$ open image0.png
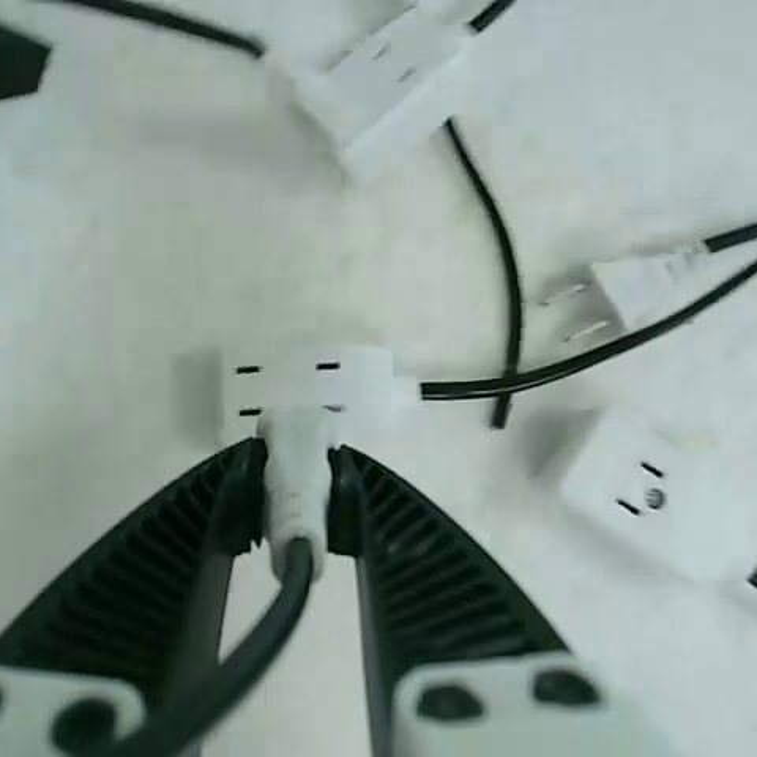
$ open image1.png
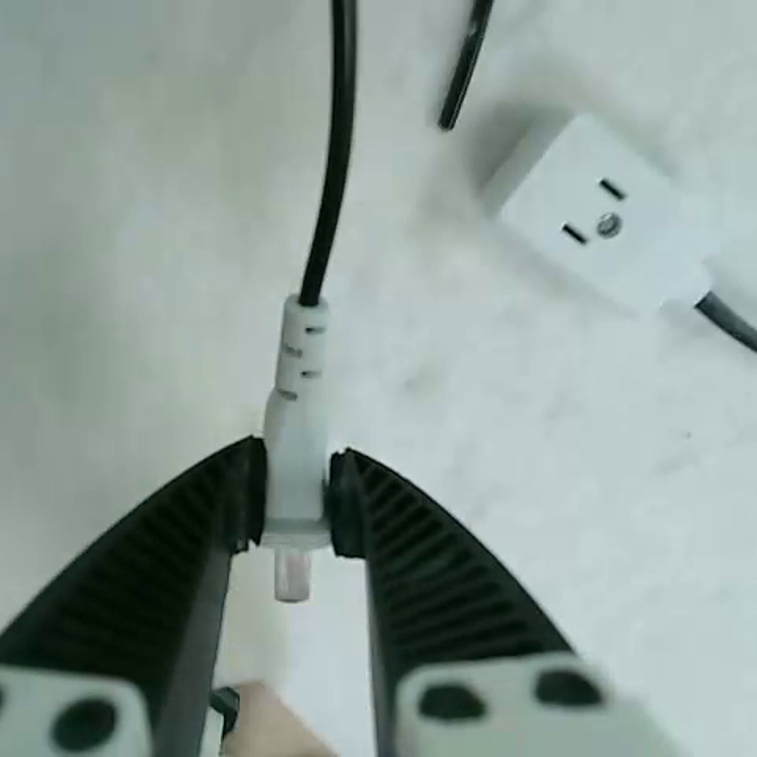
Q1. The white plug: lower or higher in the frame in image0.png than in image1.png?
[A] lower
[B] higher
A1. A

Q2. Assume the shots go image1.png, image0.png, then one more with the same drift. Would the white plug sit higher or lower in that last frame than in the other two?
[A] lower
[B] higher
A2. A

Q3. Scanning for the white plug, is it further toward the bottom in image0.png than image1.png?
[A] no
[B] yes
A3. B

